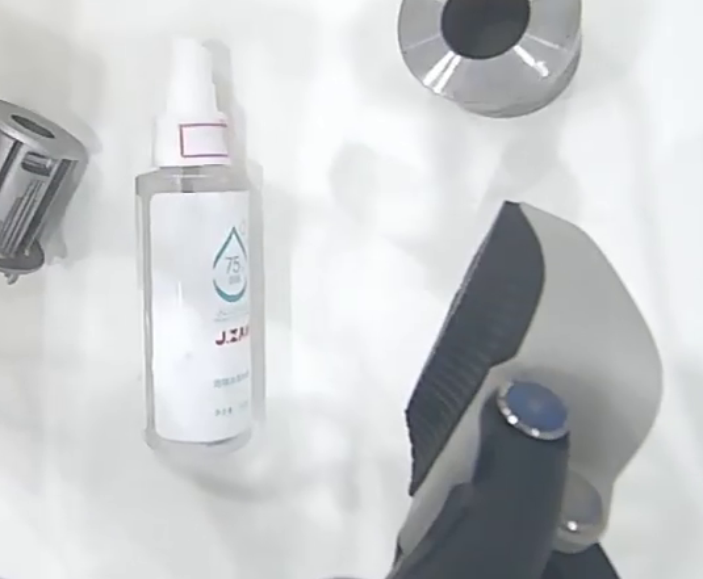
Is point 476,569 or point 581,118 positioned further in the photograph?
point 581,118

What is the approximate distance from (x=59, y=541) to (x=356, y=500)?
157 millimetres

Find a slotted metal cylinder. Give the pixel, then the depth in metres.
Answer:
[4,187], 0.228 metres

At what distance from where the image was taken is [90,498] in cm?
29.1

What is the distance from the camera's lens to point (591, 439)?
0.085 meters

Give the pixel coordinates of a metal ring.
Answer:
[492,20]

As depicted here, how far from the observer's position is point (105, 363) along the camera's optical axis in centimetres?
27.6

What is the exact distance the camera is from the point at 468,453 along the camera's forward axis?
0.078 m

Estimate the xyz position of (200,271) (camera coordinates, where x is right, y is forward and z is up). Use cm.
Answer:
(-5.0, 20.9, 0.2)

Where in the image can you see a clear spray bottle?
(206, 263)

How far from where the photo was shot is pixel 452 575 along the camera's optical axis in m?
0.072

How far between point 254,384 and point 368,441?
0.150ft

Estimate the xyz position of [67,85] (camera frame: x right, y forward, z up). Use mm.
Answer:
(-126, 260, 86)

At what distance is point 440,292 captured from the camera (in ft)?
0.733

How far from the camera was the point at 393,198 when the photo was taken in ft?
0.730

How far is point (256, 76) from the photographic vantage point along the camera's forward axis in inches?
9.03

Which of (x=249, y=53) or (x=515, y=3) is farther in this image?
(x=249, y=53)

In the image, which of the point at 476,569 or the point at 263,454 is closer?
the point at 476,569

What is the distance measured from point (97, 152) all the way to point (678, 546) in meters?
0.239
